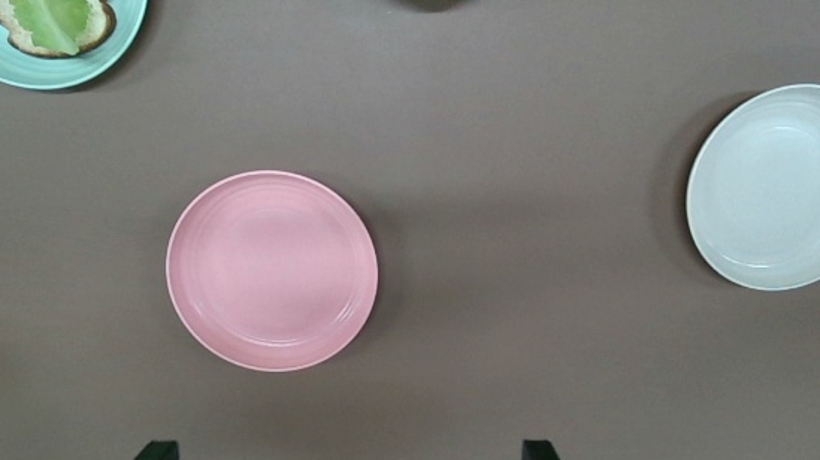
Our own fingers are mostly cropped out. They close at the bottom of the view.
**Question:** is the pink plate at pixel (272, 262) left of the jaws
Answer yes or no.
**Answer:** yes

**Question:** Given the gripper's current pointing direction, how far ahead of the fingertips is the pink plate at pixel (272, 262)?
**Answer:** Roughly 39.9 cm ahead of the tips.

